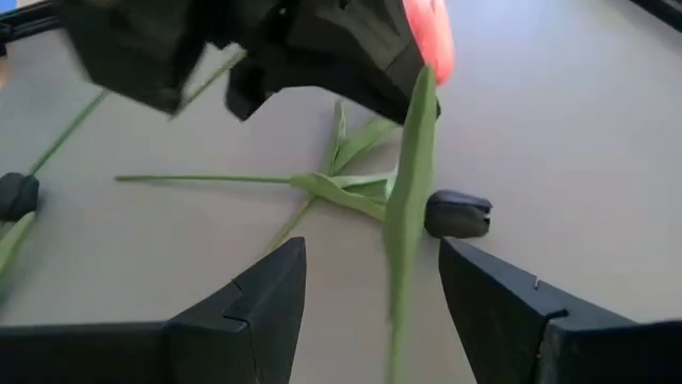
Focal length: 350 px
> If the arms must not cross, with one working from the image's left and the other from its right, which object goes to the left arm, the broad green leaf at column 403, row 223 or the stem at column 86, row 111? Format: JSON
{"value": "the stem"}
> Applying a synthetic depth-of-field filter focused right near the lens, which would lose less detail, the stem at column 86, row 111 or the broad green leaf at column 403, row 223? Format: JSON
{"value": "the broad green leaf"}
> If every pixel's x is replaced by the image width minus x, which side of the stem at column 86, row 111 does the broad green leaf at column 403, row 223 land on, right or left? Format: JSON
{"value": "left"}
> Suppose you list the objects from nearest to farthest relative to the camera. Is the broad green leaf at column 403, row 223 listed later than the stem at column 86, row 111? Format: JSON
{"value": "no"}
